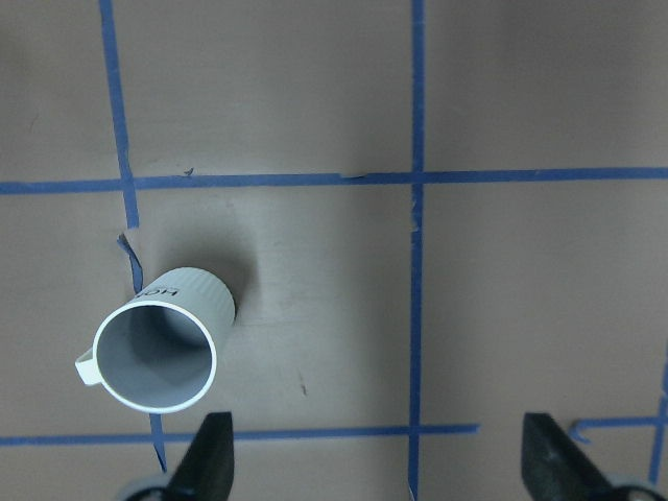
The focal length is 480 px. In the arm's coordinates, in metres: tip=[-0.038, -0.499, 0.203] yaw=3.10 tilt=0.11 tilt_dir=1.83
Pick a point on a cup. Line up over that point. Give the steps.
Cup: at (153, 352)
Spot straight below the gripper: (343, 254)
Error right in the image ≈ -0.157 m
Error up in the image ≈ -0.072 m
Image right, in the arm's axes = (cos(yaw), sin(yaw)) = (cos(3.10), sin(3.10)) = (-0.999, 0.042)
Image up, in the arm's axes = (-sin(yaw), cos(yaw)) = (-0.042, -0.999)
Move = error right * image right + error up * image up = -0.157 * (-0.999, 0.042) + (-0.072) * (-0.042, -0.999) = (0.160, 0.065) m
Goal = tip + move = (-0.038, -0.499) + (0.160, 0.065) = (0.122, -0.434) m
Length of the move = sqrt(0.160^2 + 0.065^2) = 0.173 m
Lined up before moving (within 0.02 m)? 0.173 >= 0.02, so no
